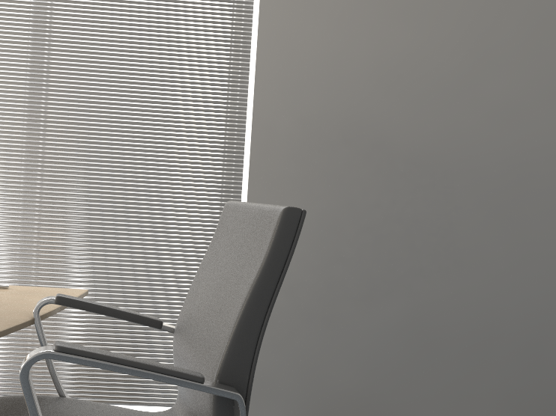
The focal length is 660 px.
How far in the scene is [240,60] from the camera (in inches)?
118

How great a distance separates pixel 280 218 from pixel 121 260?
184cm

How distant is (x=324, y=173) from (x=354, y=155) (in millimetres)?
159

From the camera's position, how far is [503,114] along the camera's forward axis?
3028 mm

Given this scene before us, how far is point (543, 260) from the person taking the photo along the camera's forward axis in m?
3.06

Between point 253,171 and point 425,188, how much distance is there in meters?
0.78

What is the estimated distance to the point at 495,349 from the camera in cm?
305

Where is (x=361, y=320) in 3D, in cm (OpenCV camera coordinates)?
(38, 51, 300)

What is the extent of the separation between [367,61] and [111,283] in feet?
4.98

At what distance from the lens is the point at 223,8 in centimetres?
299

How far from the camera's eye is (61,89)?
294 centimetres

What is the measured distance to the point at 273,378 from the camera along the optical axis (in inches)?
117

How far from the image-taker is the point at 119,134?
9.73 feet

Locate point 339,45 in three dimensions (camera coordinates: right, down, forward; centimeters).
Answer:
(28, -73, 296)

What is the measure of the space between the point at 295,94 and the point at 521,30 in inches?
42.3

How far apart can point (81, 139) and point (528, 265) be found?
2105 millimetres

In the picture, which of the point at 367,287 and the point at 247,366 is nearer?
the point at 247,366

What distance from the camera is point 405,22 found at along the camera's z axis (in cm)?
298

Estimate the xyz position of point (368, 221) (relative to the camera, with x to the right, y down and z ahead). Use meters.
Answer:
(0.41, 0.06, 2.99)

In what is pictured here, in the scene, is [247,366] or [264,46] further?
[264,46]
